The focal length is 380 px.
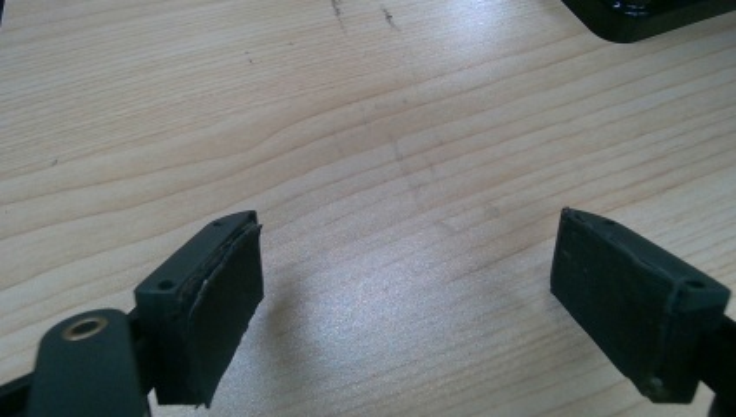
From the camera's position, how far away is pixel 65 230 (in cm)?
12.5

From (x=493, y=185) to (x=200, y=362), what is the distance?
0.330 ft

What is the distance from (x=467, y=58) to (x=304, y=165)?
0.081 metres

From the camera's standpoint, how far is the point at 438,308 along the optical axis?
4.30 inches

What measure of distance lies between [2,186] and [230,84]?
0.087 metres

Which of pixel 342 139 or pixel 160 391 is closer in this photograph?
pixel 160 391

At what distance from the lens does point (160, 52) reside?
0.530 ft

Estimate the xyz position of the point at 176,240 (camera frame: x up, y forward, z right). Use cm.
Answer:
(-1.0, 12.2, -6.2)

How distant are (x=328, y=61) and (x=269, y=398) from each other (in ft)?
0.411

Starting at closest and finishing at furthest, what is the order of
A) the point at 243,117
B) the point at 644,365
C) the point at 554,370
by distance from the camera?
the point at 644,365
the point at 554,370
the point at 243,117

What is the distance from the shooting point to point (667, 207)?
12.1 centimetres

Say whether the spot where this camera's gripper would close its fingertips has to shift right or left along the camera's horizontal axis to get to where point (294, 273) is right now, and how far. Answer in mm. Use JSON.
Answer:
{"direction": "left", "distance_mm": 32}

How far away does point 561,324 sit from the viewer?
106 mm

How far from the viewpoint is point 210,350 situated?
0.070 m

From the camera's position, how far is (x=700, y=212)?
120 millimetres

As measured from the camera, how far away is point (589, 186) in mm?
125

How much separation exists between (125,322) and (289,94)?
4.25 inches

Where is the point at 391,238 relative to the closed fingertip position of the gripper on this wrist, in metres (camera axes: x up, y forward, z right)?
(-0.002, 0.006, -0.002)

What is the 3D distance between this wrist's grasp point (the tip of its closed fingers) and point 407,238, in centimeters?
0.7

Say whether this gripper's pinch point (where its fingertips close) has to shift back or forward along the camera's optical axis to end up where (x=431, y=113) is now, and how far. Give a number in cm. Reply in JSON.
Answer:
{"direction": "forward", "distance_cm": 2.8}

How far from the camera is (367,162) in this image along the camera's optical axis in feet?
0.436

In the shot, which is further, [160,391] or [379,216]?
[379,216]

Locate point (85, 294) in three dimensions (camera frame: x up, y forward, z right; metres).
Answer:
(-0.026, 0.115, -0.087)

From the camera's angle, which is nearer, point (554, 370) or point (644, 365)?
point (644, 365)

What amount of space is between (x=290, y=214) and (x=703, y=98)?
15.9 centimetres

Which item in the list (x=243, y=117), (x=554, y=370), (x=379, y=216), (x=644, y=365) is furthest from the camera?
(x=243, y=117)

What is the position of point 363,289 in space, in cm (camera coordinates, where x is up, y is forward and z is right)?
(-2.4, 11.3, -0.1)
